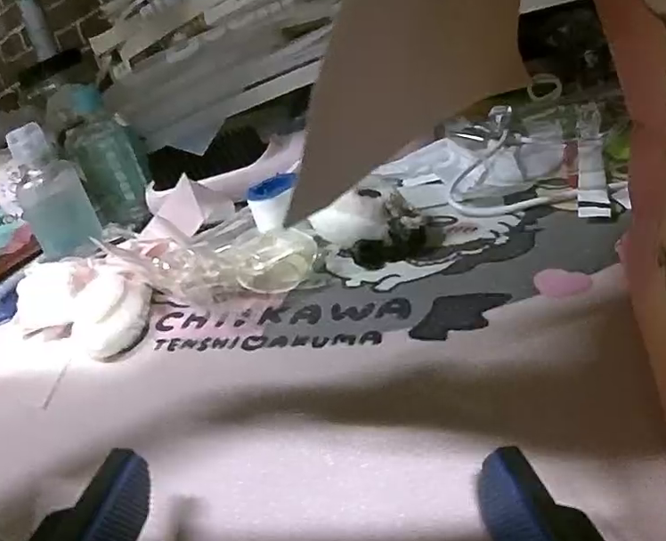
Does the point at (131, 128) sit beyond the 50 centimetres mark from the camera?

No

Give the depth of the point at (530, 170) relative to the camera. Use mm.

264 millimetres, roughly.

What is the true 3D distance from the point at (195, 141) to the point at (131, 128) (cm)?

Somewhere around 7.7 centimetres.

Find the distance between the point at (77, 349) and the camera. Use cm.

Its depth is about 25.0 centimetres.

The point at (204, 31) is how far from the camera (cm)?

About 40.9 centimetres.

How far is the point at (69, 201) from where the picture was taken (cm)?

It's 34.4 centimetres away.

